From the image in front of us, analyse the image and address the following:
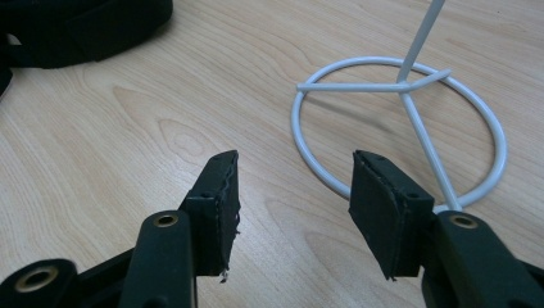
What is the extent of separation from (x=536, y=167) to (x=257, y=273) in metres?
0.179

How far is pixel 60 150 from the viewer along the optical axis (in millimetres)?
183

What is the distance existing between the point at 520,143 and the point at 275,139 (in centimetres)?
15.9

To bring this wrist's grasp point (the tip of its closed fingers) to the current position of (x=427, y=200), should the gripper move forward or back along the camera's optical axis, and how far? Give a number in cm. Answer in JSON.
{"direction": "back", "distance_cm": 4.3}

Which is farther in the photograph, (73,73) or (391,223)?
(73,73)

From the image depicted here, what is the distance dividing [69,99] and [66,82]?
0.075 feet

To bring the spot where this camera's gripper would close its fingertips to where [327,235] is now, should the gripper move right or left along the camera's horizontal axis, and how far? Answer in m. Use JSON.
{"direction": "right", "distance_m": 0.021}

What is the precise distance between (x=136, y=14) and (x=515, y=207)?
11.87 inches

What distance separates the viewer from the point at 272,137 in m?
0.187

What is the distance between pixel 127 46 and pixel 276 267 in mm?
227

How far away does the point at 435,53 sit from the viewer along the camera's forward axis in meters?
0.236

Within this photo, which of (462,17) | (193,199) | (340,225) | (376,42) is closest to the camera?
(193,199)

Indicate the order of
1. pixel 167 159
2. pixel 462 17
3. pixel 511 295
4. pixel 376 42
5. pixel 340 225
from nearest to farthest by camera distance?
pixel 511 295 < pixel 340 225 < pixel 167 159 < pixel 376 42 < pixel 462 17

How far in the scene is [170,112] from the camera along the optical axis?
202 millimetres

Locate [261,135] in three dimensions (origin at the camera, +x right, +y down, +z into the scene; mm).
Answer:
(-7, -12, 188)

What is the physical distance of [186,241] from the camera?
0.197 feet

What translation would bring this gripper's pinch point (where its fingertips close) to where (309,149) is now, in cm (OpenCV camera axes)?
(1.6, -0.9, 6.8)

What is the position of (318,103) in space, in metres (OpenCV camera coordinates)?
(0.034, -0.037, 0.203)

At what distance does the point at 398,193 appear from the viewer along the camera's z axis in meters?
0.074

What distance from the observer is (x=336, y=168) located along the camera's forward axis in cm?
17.1

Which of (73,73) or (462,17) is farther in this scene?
(462,17)

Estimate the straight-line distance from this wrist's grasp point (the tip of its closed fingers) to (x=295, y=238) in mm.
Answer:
52

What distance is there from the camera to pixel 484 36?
0.249 m

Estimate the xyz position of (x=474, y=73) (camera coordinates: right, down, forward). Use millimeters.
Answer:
(161, -64, 220)

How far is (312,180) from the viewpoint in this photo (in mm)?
167

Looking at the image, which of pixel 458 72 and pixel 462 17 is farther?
pixel 462 17

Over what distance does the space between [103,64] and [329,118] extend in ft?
0.636
